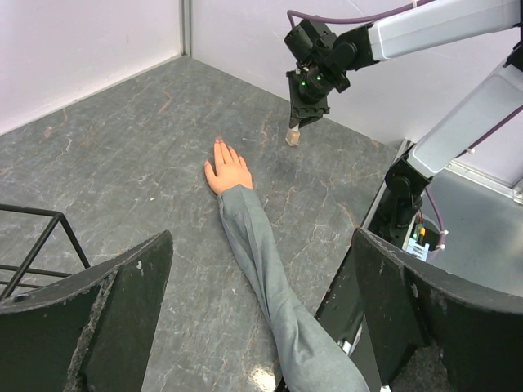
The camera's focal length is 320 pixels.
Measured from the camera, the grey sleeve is 38.5 cm away.
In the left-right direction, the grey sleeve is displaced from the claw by 6.1 cm to the right.
